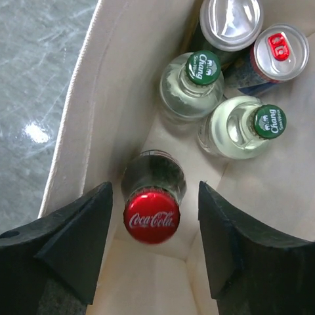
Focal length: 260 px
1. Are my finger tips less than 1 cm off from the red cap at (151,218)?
No.
